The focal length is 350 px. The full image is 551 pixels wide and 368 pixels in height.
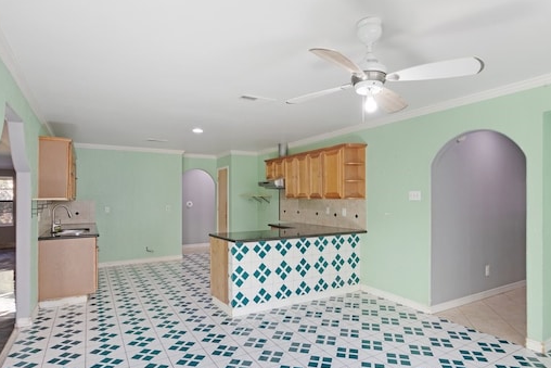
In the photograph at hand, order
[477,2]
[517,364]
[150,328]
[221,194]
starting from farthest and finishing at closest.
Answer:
[221,194] → [150,328] → [517,364] → [477,2]

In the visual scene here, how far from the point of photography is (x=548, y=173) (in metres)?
3.00

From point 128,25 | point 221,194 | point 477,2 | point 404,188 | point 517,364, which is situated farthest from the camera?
point 221,194

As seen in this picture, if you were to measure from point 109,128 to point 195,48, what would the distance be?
134 inches

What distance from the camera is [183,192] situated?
30.6 ft

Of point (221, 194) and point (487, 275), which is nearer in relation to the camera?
point (487, 275)

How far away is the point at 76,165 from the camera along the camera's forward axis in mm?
6495

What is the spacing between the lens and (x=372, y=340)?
3.22 m

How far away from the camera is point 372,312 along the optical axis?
4003 mm

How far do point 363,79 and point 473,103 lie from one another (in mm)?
2183

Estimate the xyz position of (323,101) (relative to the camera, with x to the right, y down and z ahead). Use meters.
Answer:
(0.52, -0.88, 3.74)

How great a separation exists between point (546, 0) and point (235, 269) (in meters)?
3.52

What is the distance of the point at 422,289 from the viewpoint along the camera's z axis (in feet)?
13.2

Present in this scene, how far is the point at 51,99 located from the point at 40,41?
158 centimetres

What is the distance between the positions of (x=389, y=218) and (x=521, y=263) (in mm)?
2269

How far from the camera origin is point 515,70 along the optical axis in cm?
276

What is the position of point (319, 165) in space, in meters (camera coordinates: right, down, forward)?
(0.67, -0.28, 5.24)

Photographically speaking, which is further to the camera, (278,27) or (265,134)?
(265,134)

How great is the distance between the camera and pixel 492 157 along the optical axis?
4.67 m

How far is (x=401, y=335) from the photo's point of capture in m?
3.32

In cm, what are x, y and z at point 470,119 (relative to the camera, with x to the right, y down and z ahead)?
(202, -66, 354)

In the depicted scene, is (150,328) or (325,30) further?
(150,328)

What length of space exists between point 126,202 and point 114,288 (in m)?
2.17
